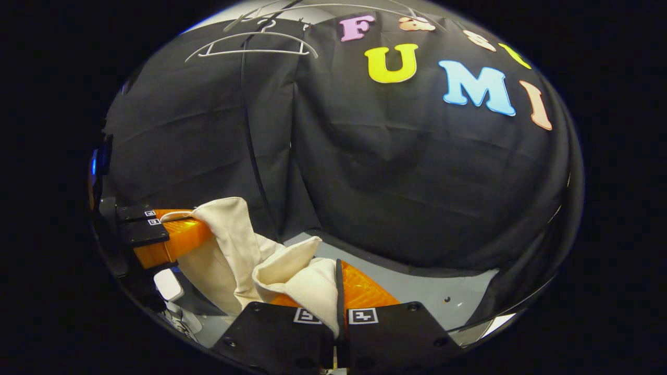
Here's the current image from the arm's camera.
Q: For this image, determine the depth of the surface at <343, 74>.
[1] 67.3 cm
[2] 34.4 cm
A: 1
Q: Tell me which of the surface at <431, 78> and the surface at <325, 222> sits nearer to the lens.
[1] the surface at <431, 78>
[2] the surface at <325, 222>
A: 1
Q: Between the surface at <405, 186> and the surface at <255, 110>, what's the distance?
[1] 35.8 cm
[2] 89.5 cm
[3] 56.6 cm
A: 2
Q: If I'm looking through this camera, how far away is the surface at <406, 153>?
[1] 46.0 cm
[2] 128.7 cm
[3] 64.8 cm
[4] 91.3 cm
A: 3
